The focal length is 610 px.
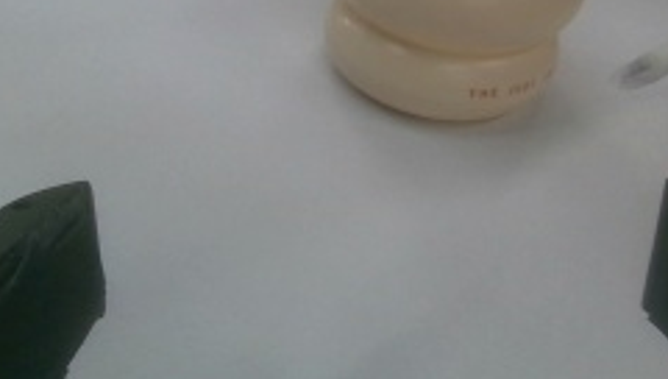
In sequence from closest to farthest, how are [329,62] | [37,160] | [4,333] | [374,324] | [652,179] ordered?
[4,333] → [374,324] → [37,160] → [652,179] → [329,62]

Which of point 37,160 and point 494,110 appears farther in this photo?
point 494,110

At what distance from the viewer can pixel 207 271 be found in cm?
18.7

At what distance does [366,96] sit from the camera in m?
0.261

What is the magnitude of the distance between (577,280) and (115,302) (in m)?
0.146

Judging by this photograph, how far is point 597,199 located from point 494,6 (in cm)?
8.2

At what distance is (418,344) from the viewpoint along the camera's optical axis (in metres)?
0.178

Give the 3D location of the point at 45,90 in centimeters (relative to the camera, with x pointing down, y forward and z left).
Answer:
(-4.0, 24.1, 11.8)

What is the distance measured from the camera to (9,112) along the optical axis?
0.751 feet

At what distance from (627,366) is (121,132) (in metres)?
0.189

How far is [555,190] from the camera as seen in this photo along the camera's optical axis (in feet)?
0.758

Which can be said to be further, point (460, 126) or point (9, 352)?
point (460, 126)

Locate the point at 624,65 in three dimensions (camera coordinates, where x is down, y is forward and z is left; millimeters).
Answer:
(-62, 303, -145)

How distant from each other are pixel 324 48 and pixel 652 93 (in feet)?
0.514

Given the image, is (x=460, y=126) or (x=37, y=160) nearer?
(x=37, y=160)

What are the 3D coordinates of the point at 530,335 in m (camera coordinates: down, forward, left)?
(0.044, 0.184, -0.058)

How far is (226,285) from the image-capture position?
7.27 inches

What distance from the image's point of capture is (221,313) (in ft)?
0.583

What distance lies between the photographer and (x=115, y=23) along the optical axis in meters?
0.282

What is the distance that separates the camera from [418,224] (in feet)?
0.693

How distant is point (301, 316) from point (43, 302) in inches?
4.46

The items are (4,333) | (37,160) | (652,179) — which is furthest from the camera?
(652,179)

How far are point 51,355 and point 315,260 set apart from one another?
0.125 meters
